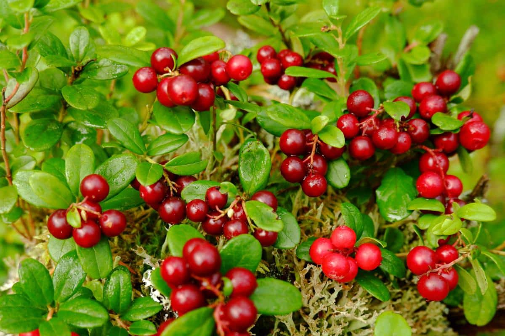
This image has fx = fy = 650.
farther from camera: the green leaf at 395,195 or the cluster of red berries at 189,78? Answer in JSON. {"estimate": "green leaf"}
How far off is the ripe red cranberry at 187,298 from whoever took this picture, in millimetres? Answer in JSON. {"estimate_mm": 149}
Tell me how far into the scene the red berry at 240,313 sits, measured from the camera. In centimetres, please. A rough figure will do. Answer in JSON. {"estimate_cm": 15}
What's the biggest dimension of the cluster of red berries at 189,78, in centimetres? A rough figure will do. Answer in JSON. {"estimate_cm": 3}
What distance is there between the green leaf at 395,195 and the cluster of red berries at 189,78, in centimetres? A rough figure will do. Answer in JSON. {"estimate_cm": 8}
